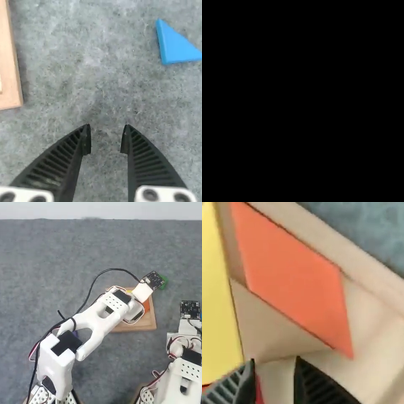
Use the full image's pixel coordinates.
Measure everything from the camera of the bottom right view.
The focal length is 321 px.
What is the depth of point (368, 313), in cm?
11.7
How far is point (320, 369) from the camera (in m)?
0.12
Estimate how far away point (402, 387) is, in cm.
12.0
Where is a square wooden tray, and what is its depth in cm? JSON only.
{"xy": [403, 302], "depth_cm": 11.3}
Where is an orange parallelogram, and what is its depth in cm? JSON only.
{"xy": [290, 278], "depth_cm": 11.5}
